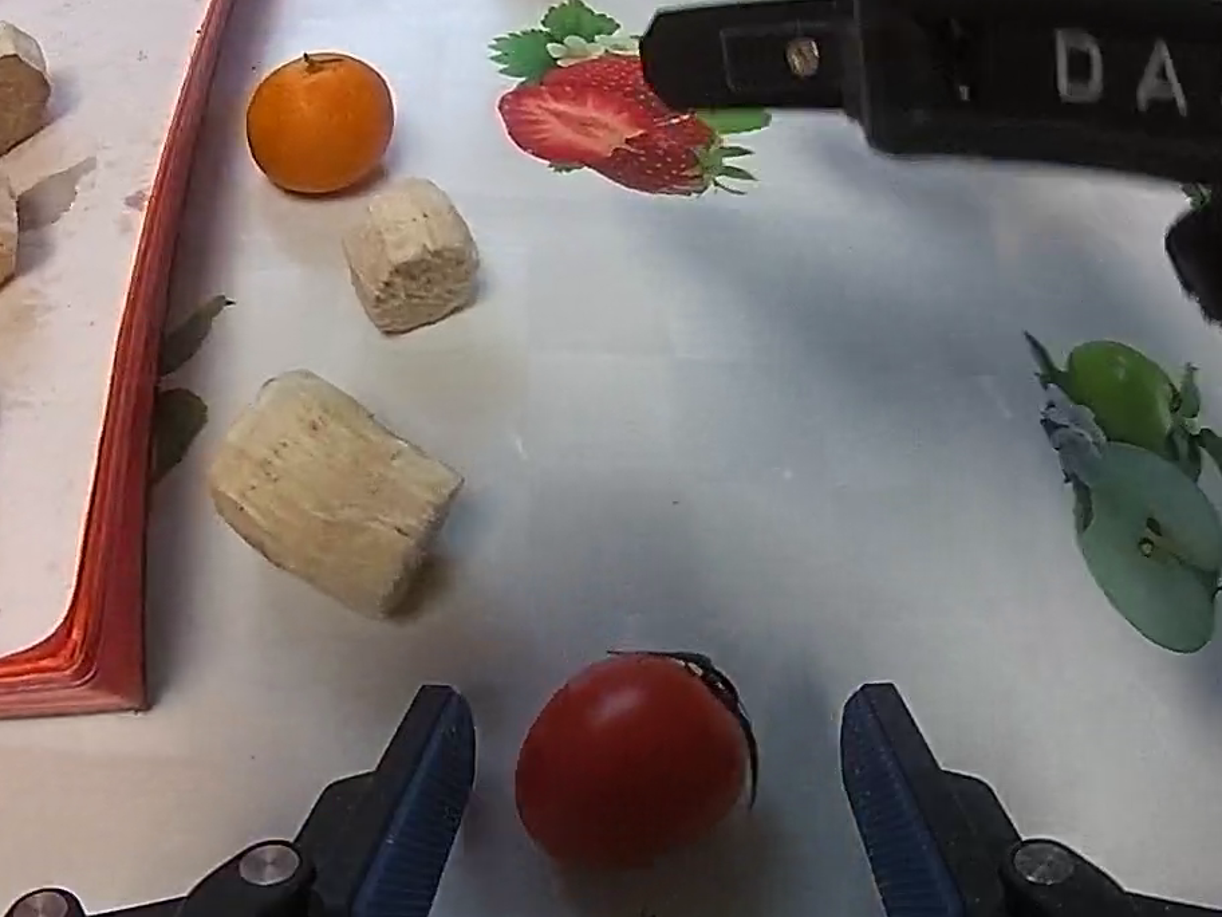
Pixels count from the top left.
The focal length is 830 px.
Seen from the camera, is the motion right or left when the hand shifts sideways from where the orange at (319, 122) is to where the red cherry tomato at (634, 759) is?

Right.

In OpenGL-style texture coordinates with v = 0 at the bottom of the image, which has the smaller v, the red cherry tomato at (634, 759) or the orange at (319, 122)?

The red cherry tomato.

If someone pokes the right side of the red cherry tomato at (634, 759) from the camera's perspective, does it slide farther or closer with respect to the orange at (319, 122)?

Closer.

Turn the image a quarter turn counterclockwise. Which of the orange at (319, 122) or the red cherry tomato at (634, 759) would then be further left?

The orange.

